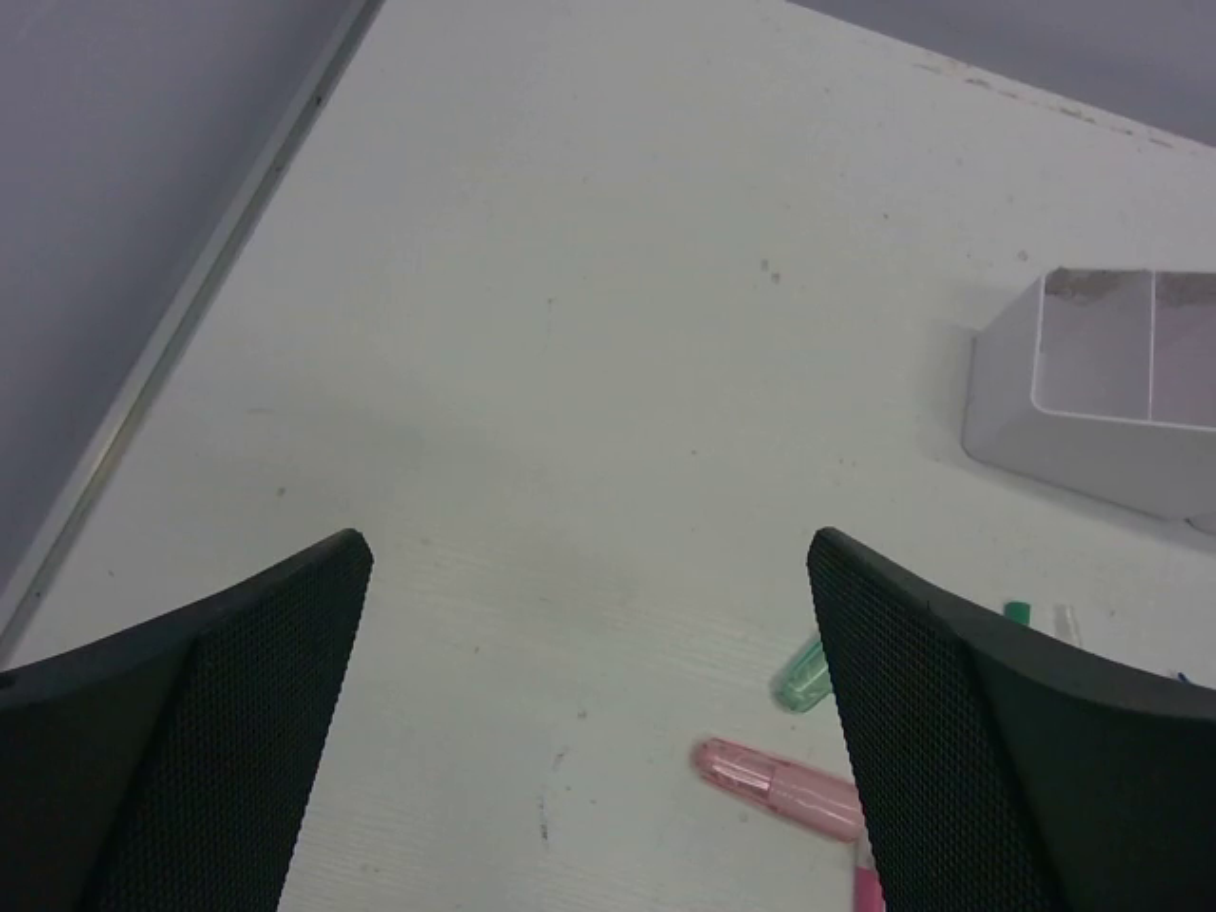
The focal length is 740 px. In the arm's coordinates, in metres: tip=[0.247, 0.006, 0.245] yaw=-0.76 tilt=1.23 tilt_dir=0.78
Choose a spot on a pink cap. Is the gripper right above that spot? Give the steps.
Pink cap: at (800, 793)
Going straight down, the gripper lands at: (542, 689)
Gap right in the image ≈ 0.126 m
Gap up in the image ≈ -0.047 m
Image right, in the arm's axes = (cos(yaw), sin(yaw)) = (cos(-0.76), sin(-0.76)) = (0.725, -0.689)
Image up, in the arm's axes = (-sin(yaw), cos(yaw)) = (0.689, 0.725)
Move = gap right × image right + gap up × image up = 0.126 × (0.725, -0.689) + (-0.047) × (0.689, 0.725) = (0.059, -0.121) m
New position = tip + move = (0.247, 0.006) + (0.059, -0.121) = (0.306, -0.115) m
Length of the move = √(0.059² + (-0.121)²) = 0.135 m
Lined up (within 0.02 m)? 0.135 ≥ 0.02, so no
